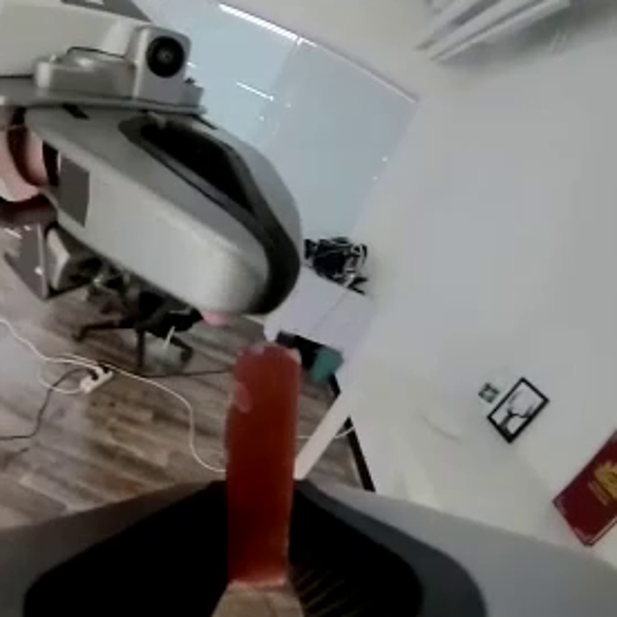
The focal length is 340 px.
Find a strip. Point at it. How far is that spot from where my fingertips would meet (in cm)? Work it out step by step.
Where the fingertips would meet: pixel (244, 479), depth ~ 10.7 cm
Strip: pixel (264, 459), depth ~ 9.4 cm
Forward = object depth - fingertip depth = 9.4 - 10.7 = -1.3 cm
Right of the fingertips ~ 0.7 cm
Down from the fingertips ~ -1.3 cm
Straight-line distance = sqrt(forward**2 + right**2 + down**2) = sqrt((-1.3)**2 + 0.7**2 + (-1.3)**2) = 2.0 cm
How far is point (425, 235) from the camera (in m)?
2.00
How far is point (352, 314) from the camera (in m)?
2.29
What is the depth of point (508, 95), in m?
1.52
